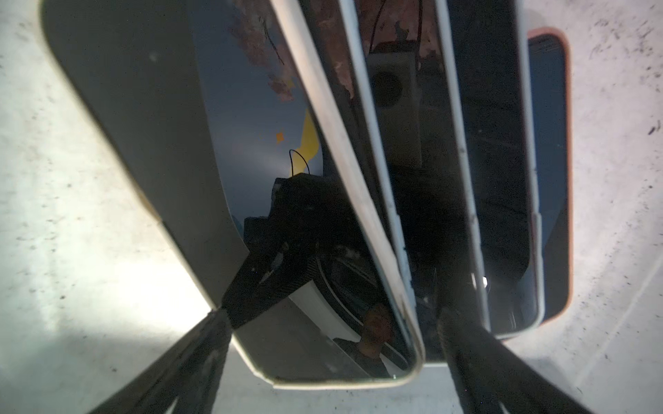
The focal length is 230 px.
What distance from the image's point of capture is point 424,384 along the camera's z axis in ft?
0.50

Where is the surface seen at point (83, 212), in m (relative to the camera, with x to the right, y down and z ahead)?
(-0.103, 0.007, 0.097)

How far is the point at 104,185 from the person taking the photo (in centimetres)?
9.5

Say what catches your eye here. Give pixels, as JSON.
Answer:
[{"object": "top phone", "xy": [273, 178]}]

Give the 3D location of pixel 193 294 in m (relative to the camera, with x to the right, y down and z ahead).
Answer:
(-0.068, 0.045, 0.114)

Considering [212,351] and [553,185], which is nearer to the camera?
[212,351]

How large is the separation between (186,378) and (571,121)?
0.20m

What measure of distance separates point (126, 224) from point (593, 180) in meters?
0.24

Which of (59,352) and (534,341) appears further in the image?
(534,341)

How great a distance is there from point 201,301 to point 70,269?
55 millimetres

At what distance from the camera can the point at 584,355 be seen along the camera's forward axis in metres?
0.16

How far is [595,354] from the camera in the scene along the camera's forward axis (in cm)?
16.1

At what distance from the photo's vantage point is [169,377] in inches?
2.59

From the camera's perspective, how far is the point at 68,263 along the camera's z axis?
0.332ft

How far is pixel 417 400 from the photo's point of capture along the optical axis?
15.4 cm

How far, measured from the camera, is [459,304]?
3.58 inches

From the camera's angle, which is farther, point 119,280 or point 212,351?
point 119,280
